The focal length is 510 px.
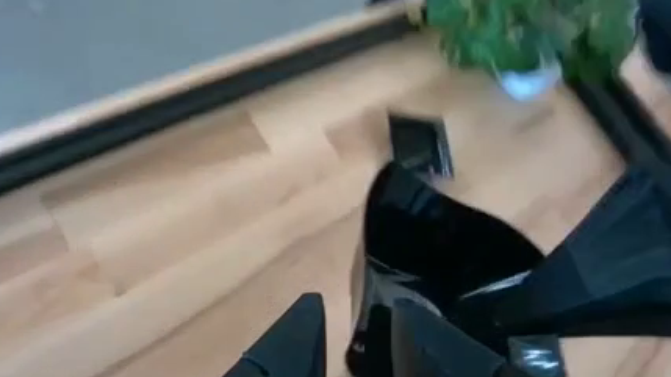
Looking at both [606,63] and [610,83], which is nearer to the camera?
[606,63]

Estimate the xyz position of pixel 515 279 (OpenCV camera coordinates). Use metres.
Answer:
(0.071, 0.036, 0.200)

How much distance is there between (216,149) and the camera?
0.406 m

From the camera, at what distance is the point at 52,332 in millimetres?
305

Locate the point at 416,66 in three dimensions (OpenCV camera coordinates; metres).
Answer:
(0.083, -0.125, 0.537)

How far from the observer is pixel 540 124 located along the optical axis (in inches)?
22.87

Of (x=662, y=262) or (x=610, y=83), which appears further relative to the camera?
(x=610, y=83)

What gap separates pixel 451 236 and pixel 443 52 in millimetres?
407

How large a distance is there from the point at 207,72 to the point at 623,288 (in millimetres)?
346

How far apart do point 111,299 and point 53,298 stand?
35 mm

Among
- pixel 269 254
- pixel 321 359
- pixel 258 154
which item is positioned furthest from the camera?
pixel 258 154

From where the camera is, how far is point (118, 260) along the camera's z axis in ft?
1.115

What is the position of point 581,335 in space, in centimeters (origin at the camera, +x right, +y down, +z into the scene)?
(9.0, 5.4, 18.4)

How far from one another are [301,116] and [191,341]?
21.5 centimetres

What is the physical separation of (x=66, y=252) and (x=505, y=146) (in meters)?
0.426

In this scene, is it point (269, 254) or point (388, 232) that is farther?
point (269, 254)

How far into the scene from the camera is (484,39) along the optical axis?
50.6cm

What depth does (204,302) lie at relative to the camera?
13.79 inches

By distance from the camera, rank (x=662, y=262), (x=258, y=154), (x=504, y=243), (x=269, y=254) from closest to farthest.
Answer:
(x=662, y=262)
(x=504, y=243)
(x=269, y=254)
(x=258, y=154)

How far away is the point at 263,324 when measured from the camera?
36.1 cm

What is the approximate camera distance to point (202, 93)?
409mm

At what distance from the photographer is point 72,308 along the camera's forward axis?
31.5 centimetres

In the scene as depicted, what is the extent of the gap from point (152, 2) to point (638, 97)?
4.343 feet
